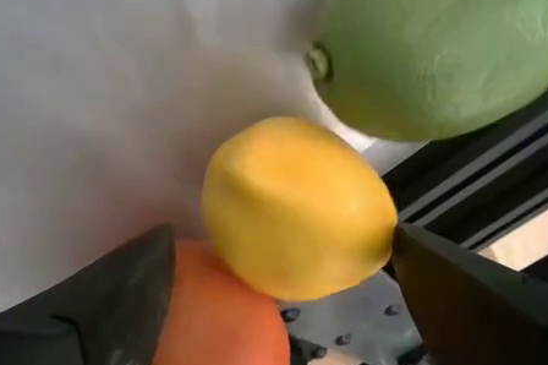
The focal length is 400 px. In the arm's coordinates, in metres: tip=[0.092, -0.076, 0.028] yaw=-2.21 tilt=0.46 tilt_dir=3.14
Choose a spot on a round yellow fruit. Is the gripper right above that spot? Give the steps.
Round yellow fruit: at (297, 207)
Spot straight below the gripper: (283, 242)
Offset right in the image ≈ 0.000 m
Offset up in the image ≈ 0.019 m
Image right, in the arm's axes = (cos(yaw), sin(yaw)) = (cos(-2.21), sin(-2.21)) = (-0.597, -0.803)
Image up, in the arm's axes = (-sin(yaw), cos(yaw)) = (0.803, -0.597)
Move = offset right × image right + offset up × image up = 0.000 × (-0.597, -0.803) + 0.019 × (0.803, -0.597) = (0.015, -0.011) m
New position = tip + move = (0.092, -0.076) + (0.015, -0.011) = (0.107, -0.087) m
Length of the move = √(0.015² + (-0.011)²) = 0.019 m
Lined up (within 0.02 m)? 0.019 < 0.02, so yes
